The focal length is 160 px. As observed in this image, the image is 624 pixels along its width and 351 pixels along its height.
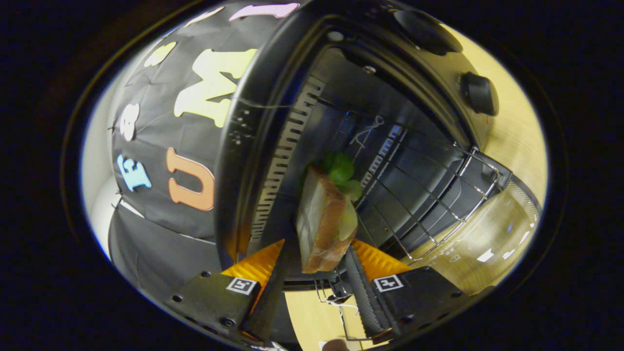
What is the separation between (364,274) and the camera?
0.246 ft

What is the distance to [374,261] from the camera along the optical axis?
0.09 meters

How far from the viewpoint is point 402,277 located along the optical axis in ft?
0.19

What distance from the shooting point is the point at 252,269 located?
0.253 feet

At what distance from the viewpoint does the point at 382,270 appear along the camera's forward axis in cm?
7.5

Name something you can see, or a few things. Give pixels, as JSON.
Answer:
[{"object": "open toaster oven", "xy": [272, 122]}, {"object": "wire rack", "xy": [429, 194]}, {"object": "door", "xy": [487, 239]}, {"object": "sandwich", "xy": [324, 219]}]

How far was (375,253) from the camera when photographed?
0.10 metres
